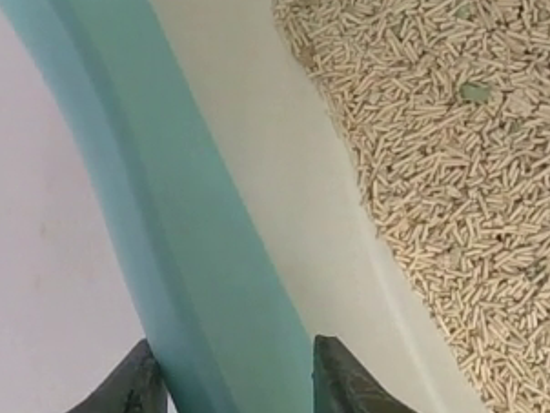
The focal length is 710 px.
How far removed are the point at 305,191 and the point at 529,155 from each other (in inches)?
3.28

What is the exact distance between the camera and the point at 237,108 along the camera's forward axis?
0.288 meters

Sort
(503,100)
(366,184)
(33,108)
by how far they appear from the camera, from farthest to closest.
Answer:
(33,108)
(366,184)
(503,100)

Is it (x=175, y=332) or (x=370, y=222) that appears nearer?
(x=175, y=332)

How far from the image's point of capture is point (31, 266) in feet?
1.288

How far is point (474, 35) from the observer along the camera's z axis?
238mm

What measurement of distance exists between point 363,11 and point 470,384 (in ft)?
0.457

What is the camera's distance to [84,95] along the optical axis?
4.95 inches

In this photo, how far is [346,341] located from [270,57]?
113 millimetres

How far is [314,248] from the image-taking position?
10.77 inches

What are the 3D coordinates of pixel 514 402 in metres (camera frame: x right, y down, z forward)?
(0.083, 0.068, 0.243)

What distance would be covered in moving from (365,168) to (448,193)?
0.033m

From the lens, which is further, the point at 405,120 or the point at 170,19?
the point at 170,19

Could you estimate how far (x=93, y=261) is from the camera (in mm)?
364

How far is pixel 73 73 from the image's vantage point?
12.6 centimetres

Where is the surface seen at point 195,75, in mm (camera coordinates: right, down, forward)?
(-33, -53, 295)

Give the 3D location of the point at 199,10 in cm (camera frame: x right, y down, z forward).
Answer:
(-3.1, -7.9, 29.2)

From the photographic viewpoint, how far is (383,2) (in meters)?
0.258

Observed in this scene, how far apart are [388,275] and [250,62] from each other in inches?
3.93

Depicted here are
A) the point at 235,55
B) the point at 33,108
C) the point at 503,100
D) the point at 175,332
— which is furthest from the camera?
the point at 33,108

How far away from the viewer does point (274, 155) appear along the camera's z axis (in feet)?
0.924

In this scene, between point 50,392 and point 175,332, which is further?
point 50,392

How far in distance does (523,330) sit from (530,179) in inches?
2.01
